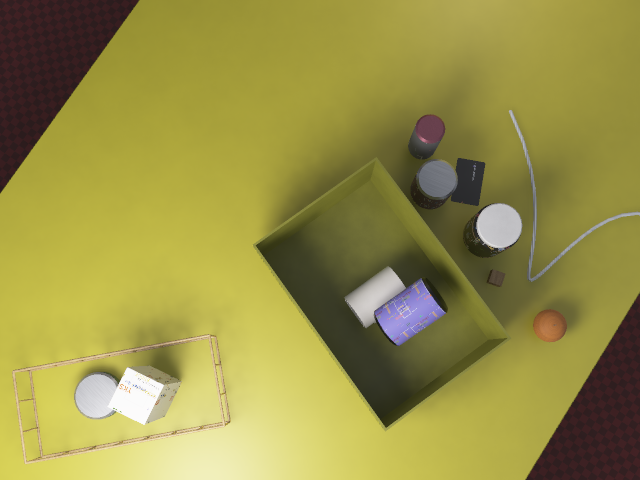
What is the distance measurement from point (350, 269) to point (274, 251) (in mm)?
147

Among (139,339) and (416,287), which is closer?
(416,287)

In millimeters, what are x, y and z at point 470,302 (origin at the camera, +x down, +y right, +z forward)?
(111, 267, 1516)

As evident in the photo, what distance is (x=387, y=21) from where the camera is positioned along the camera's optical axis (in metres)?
1.672

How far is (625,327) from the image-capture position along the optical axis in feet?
7.912

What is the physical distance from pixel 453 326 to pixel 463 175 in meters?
0.288

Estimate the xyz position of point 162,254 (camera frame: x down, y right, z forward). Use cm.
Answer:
(2.7, -29.7, 161.2)

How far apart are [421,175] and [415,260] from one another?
0.176m

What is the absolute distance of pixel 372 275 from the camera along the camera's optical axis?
63.11 inches

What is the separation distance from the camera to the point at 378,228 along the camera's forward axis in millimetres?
1615

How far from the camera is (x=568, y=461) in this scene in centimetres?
236.3

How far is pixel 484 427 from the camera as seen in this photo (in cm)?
156.9

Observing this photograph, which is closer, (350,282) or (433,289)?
(433,289)

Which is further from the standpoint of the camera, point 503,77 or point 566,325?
point 503,77

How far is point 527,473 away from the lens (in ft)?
5.110

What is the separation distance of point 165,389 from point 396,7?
0.852 metres

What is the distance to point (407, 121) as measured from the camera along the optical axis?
5.398 feet
